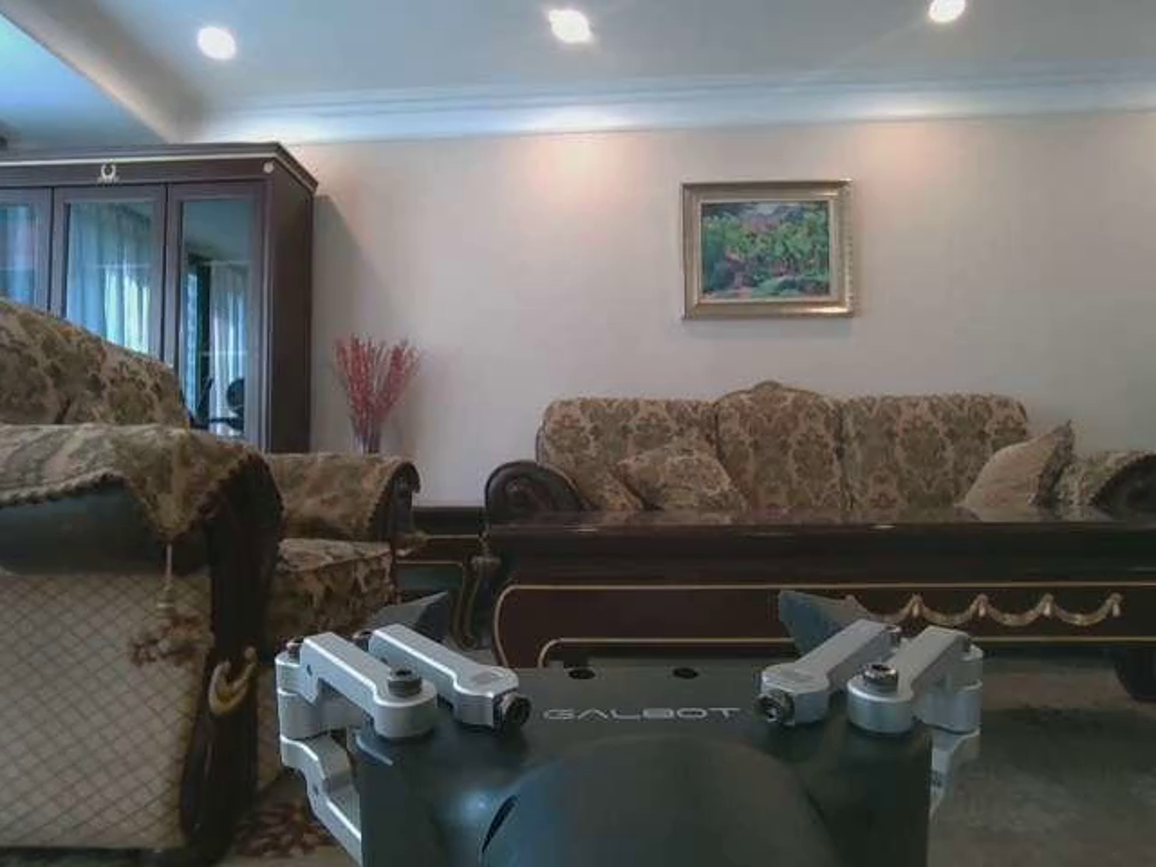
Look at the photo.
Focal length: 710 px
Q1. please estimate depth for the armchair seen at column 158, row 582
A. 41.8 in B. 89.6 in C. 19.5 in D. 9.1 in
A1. A. 41.8 in

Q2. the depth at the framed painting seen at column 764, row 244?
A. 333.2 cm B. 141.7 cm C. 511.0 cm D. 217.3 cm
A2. A. 333.2 cm

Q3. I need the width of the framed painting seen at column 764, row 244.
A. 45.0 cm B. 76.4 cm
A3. B. 76.4 cm

